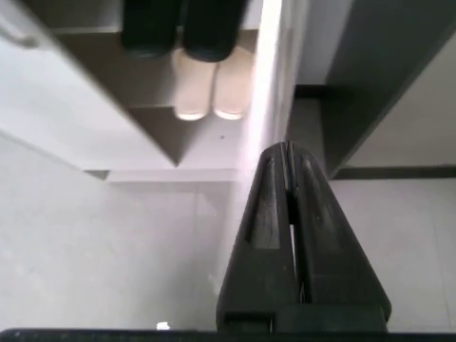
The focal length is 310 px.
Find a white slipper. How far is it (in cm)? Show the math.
Pixel: (193, 110)
Opposite edges: (175, 84), (212, 84)
Span in pixels = 212 - 175 = 37 px
Actual span: about 8.1 cm
Depth = focal length * actual span / span in pixels = 310 * 8.1 / 37 = 67.9 cm
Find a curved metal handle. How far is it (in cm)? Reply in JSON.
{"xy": [26, 42], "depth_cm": 37.4}
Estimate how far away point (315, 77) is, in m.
1.031
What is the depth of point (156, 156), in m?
0.807
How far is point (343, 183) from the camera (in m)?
1.069
